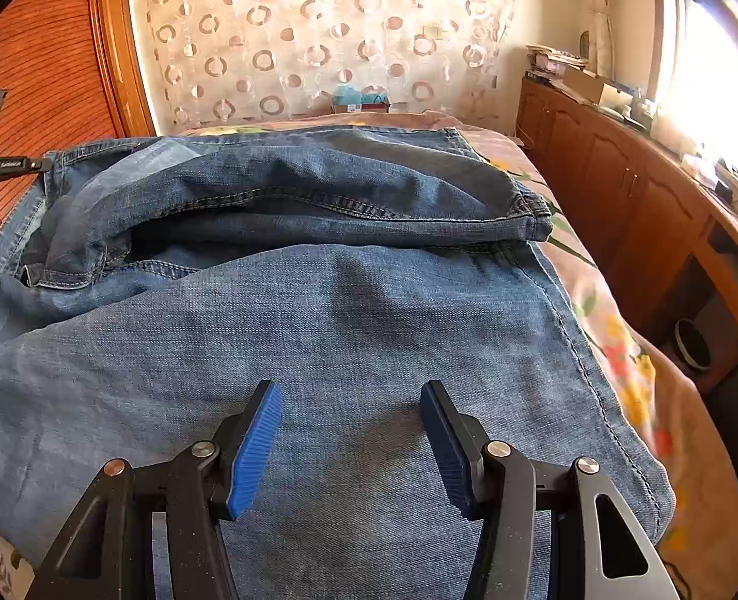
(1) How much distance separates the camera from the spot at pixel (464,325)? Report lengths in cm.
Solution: 14.2 cm
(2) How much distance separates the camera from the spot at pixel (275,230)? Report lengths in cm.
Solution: 15.2 cm
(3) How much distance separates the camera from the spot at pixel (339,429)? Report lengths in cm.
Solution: 11.4 cm
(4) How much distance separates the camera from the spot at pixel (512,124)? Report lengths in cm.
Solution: 163.5 cm
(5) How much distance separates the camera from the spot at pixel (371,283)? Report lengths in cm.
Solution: 14.2 cm
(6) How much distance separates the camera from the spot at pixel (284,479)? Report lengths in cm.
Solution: 9.8 cm
